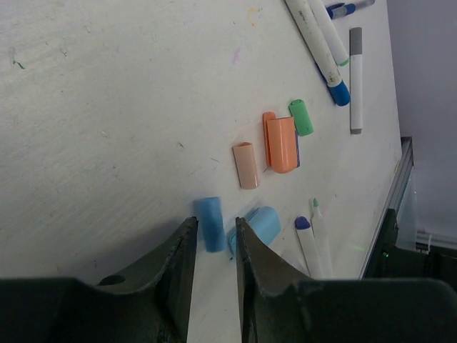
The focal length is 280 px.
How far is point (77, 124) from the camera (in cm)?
11.2
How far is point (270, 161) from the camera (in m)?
0.210
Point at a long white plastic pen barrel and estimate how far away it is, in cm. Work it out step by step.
Position in the image: (355, 32)
Endpoints: (356, 28), (356, 133)
Size in the image = 133 - 28 = 105 px
Actual size ≈ 12.1 cm
Distance = focal length × actual size / size in the image = 280 × 12.1 / 105 = 32.3 cm
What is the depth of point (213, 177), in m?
0.171
